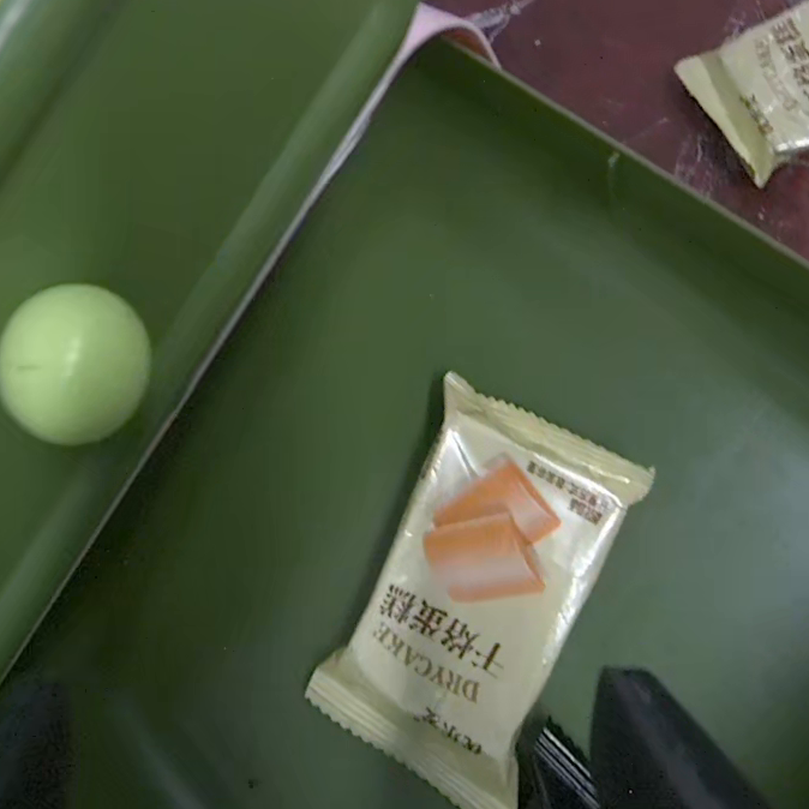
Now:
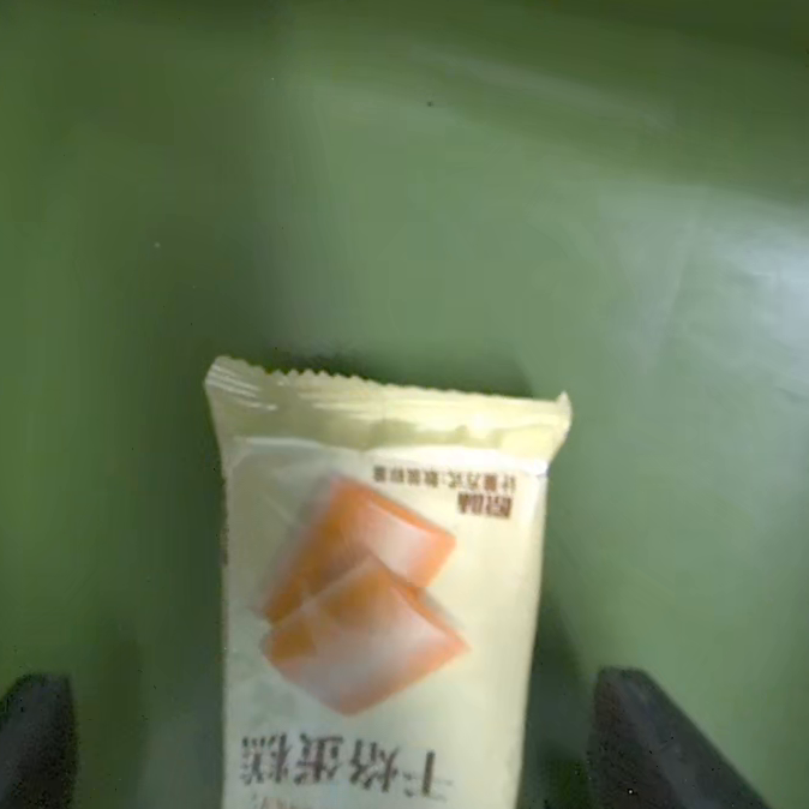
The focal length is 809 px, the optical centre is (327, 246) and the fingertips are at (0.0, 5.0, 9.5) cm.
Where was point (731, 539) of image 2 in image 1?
[722, 610]
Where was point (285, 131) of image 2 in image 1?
[535, 265]
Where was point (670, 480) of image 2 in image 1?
[694, 560]
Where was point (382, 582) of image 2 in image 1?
[508, 530]
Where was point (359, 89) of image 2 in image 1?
[588, 261]
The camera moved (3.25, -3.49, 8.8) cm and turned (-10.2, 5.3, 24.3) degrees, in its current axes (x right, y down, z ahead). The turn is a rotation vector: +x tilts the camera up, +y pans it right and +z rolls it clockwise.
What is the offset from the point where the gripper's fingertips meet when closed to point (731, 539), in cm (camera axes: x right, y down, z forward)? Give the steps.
Match in image 1: (722, 610)
Lens distortion: small
Without the rotation = (722, 610) rotated by (10.2, -5.3, -24.3) degrees = (695, 281)
Parallax in y = 281 − 539 = -258 px
Pixels from centre = 281 − 246 = 35 px
Depth = (focal length × move down − pixels from centre × move ahead) / parallax = (809 × (-3.49) − 35 × 8.8) / (-258) = (-2823.41 − 308) / (-258) = -3131.41 / (-258) = 12.1 cm
Right of the camera ≈ 6.1 cm
Down from the camera ≈ 4.1 cm
From the fingertips = (right, down, depth) − fingertips = (6.1, 4.1, 12.1) − (0.0, 5.0, 9.5) = (6.1, -0.9, 2.6) cm
Would closing now pinch that exact spot? no
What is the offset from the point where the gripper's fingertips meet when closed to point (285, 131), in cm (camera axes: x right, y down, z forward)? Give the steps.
Match in image 1: (535, 265)
Lens distortion: small
Without the rotation = (535, 265) rotated by (10.2, -5.3, -24.3) degrees = (421, 53)
Parallax in x = 421 − 285 = 136 px
Pixels from centre = 421 − 327 = 94 px
Depth = (focal length × move right − pixels from centre × move ahead) / parallax = (809 × 3.25 − 94 × 8.8) / 136 = (2629.25 − 827.2) / 136 = 1802.05 / 136 = 13.3 cm
Right of the camera = (x − centre x) × depth / focal length = (285 − 327) × 13.3 / 809 = -0.7 cm
Down from the camera = (y − centre y) × depth / focal length = (131 − 246) × 13.3 / 809 = -1.9 cm
From the fingertips = (right, down, depth) − fingertips = (-0.7, -1.9, 13.3) − (0.0, 5.0, 9.5) = (-0.7, -6.9, 3.8) cm
Would closing now pinch that exact spot? no
